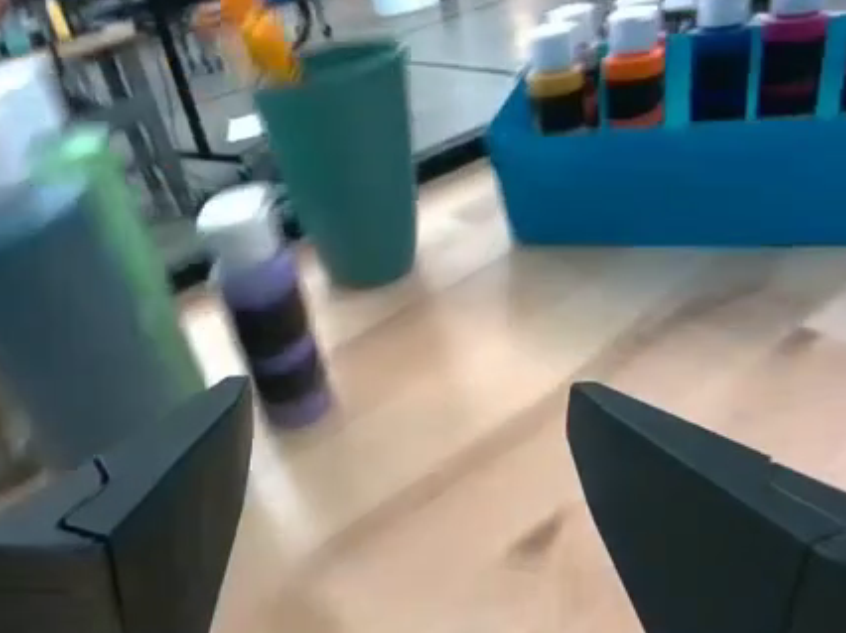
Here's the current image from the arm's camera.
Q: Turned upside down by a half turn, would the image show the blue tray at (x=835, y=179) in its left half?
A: yes
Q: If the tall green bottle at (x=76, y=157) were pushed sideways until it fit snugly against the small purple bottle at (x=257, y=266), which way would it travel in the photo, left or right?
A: right
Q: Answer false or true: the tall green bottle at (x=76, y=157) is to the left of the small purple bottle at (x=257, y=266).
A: true
